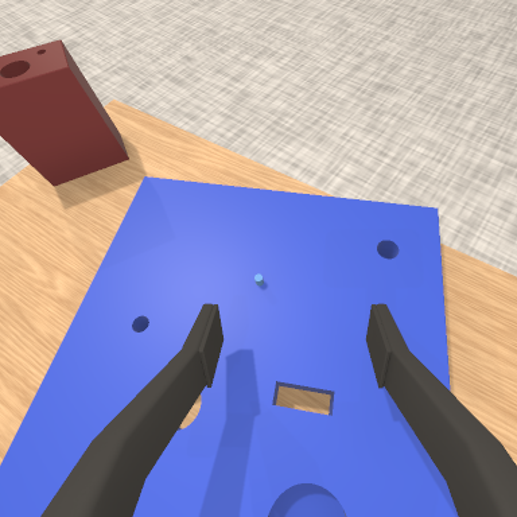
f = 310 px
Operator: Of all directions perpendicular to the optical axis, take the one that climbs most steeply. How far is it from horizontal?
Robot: 29 degrees
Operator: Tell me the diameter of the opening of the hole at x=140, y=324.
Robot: 1.0 cm
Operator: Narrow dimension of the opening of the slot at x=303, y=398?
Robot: 1.1 cm
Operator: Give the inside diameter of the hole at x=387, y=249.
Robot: 1.4 cm
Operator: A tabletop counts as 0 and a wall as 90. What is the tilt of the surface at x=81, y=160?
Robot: 90 degrees
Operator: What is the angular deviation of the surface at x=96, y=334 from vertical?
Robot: 90 degrees
